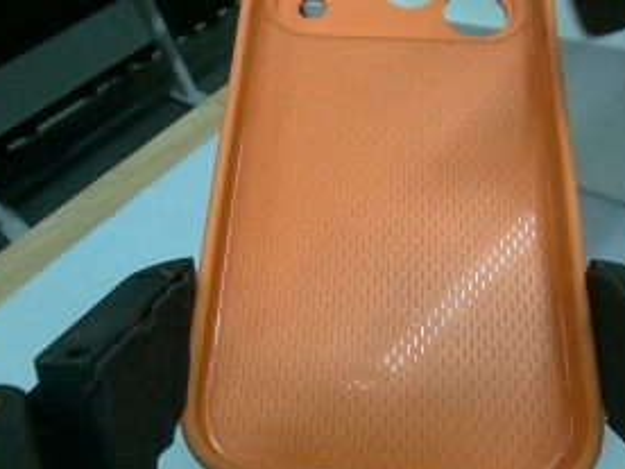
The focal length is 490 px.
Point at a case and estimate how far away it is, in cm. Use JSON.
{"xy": [388, 227], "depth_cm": 10.0}
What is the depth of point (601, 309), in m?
0.084
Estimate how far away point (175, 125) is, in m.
0.497
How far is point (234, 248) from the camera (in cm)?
10.0
